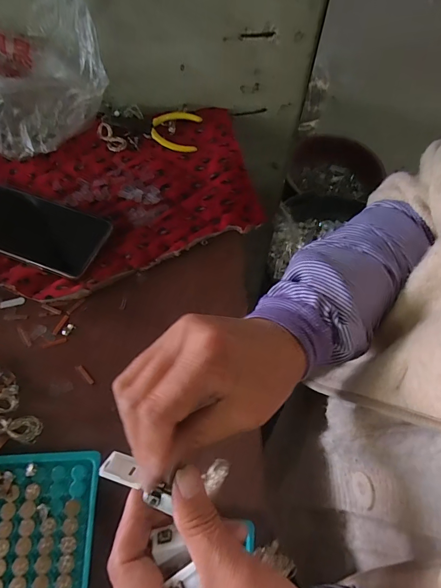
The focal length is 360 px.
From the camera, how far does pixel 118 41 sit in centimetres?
44.5

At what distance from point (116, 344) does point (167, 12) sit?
0.370 m

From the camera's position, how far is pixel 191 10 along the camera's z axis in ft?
1.338

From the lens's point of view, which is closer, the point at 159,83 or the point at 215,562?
the point at 215,562

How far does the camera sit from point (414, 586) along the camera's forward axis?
0.211 m

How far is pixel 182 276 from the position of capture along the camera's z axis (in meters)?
0.389

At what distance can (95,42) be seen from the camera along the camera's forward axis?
1.298 feet

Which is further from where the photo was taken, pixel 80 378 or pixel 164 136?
pixel 164 136

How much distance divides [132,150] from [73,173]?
0.079 metres

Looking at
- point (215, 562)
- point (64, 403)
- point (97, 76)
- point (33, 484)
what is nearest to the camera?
point (215, 562)

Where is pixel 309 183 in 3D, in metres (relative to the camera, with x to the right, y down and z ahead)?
(0.350, -0.432, 1.432)

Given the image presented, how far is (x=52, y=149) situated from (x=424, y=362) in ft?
1.482

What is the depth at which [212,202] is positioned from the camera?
42.3cm

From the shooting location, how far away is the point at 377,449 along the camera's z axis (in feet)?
0.858

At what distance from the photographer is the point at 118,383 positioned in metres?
0.218

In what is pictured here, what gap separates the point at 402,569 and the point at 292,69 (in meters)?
0.528

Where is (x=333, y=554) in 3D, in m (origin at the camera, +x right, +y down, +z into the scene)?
(0.096, 0.220, 0.308)

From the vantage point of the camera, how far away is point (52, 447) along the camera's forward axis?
1.011ft

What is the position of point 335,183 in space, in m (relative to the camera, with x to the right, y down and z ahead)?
(0.430, -0.413, 1.362)

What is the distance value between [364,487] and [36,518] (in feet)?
0.825

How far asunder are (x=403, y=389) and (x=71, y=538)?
258 mm

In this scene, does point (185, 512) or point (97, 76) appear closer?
point (185, 512)

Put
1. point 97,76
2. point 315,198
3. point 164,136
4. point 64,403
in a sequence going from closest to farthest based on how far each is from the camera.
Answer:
1. point 64,403
2. point 97,76
3. point 164,136
4. point 315,198
